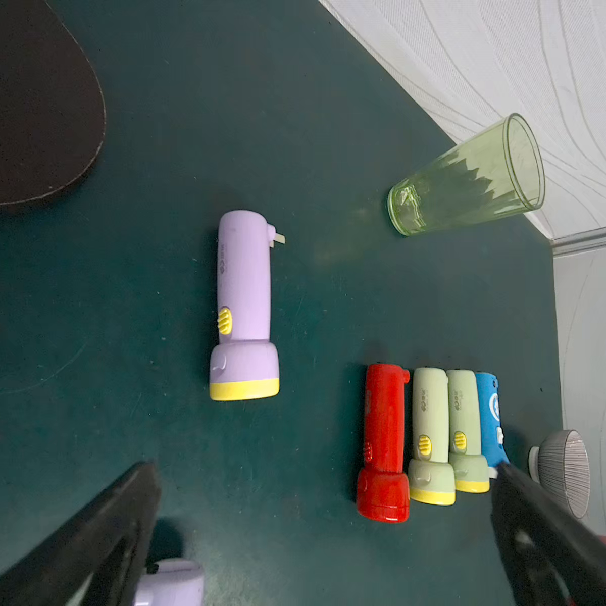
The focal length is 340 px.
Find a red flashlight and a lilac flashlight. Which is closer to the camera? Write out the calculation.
Red flashlight: pixel (383, 483), depth ≈ 28.3 cm
Lilac flashlight: pixel (245, 354), depth ≈ 21.6 cm
Comparison: 21.6 < 28.3
Closer to the camera: lilac flashlight
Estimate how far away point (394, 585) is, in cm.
32.3
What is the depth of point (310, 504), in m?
0.277
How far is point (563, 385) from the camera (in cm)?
70.9
